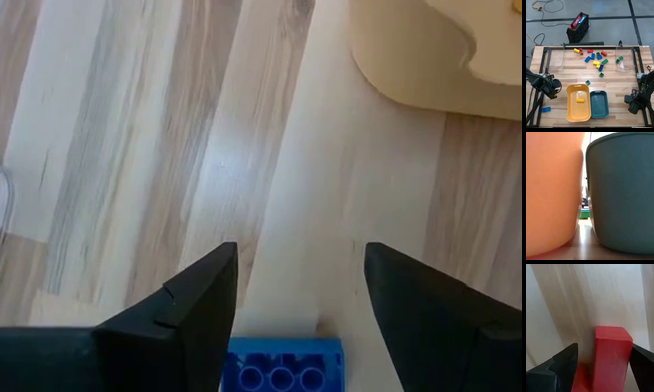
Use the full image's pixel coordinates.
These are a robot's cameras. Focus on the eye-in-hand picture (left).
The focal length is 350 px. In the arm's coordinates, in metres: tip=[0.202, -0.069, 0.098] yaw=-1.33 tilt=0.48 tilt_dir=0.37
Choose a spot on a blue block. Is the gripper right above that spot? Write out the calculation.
Blue block: at (281, 364)
Spot straight below the gripper: (295, 253)
Gap right in the picture ≈ -0.007 m
Gap up in the picture ≈ -0.059 m
Picture right, in the arm's axes = (cos(yaw), sin(yaw)) = (cos(-1.33), sin(-1.33)) = (0.238, -0.971)
Picture up, in the arm's axes = (-sin(yaw), cos(yaw)) = (0.971, 0.238)
Move = gap right × picture right + gap up × picture up = -0.007 × (0.238, -0.971) + (-0.059) × (0.971, 0.238) = (-0.059, -0.007) m
Target = tip + move = (0.202, -0.069) + (-0.059, -0.007) = (0.143, -0.076) m
Length of the move = √((-0.059)² + (-0.007)²) = 0.059 m
Lined up (within 0.02 m)? 0.059 ≥ 0.02, so no
